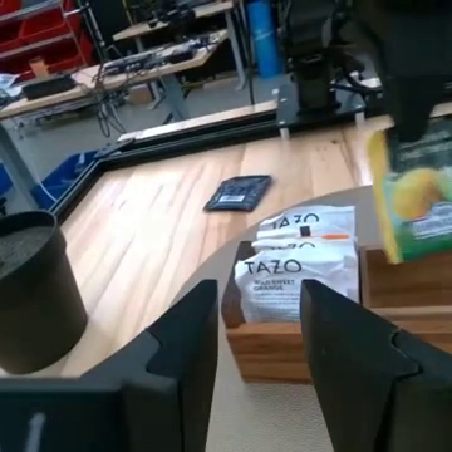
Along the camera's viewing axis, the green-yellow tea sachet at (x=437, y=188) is two hundred twenty-seven millimetres out.
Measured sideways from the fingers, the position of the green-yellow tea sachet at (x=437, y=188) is one hundred nine millimetres right.
